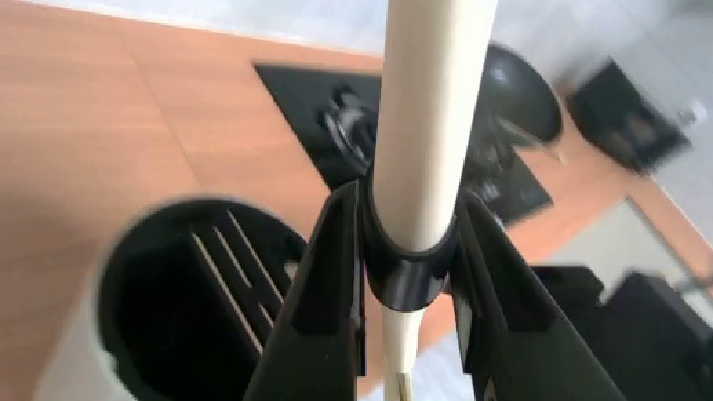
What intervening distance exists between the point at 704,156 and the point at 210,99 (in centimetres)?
158.9

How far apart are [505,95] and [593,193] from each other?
50.8 centimetres

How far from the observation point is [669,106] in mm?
1483

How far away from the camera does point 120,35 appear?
1.876 feet

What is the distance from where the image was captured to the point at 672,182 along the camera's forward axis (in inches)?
58.85

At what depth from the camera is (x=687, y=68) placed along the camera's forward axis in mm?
1430

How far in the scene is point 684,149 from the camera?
1.470 m

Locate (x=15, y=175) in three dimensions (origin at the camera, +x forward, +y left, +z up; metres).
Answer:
(0.396, 0.296, 0.021)

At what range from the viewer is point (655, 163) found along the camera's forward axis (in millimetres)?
1458

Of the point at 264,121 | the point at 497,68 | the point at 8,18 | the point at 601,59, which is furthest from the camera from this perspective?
the point at 601,59

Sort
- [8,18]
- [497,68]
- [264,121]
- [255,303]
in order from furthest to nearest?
[497,68], [264,121], [8,18], [255,303]

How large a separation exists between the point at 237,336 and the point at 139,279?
55 millimetres

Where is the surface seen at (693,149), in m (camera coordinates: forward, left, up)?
(1.458, -1.134, 0.172)

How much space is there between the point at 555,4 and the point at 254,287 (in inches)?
44.05

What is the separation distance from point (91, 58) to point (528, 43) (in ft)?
3.403

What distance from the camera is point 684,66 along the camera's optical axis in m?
1.433

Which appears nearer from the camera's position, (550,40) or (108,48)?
(108,48)

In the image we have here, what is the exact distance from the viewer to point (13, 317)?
1.094ft

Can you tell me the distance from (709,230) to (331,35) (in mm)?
1359

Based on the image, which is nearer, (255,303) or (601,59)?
(255,303)

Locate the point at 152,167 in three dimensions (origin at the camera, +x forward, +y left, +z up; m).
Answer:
(0.490, 0.219, 0.035)

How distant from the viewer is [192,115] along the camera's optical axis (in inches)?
22.53

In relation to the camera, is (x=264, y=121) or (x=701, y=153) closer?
(x=264, y=121)
